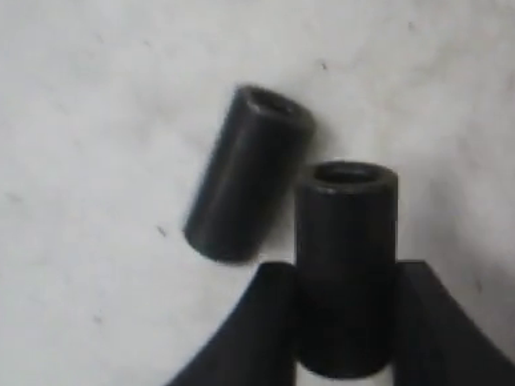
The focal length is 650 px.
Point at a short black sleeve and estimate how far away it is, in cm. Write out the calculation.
Location: (345, 264)
Edge pixels: (345, 161), (345, 378)
Apparent size = 378 − 161 = 217 px
Actual size ≈ 3.7 cm
Depth = focal length × actual size ÷ apparent size = 650 × 3.7 ÷ 217 = 11.1 cm
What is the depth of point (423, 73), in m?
0.131
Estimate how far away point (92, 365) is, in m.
0.171
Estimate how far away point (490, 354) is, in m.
0.085
